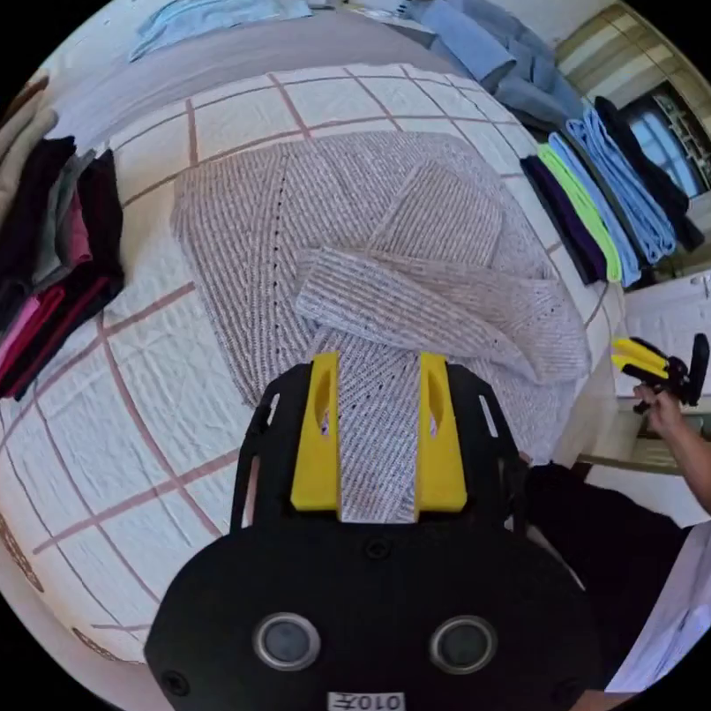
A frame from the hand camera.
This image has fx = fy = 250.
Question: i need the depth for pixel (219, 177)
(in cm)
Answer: 28.0 centimetres

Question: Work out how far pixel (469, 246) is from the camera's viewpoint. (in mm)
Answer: 346 millimetres

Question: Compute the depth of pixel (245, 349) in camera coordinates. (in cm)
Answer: 26.6 centimetres

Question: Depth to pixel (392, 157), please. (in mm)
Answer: 351 millimetres

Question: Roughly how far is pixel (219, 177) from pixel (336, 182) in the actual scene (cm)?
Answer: 17.8 centimetres

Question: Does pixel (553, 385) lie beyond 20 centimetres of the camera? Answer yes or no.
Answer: yes

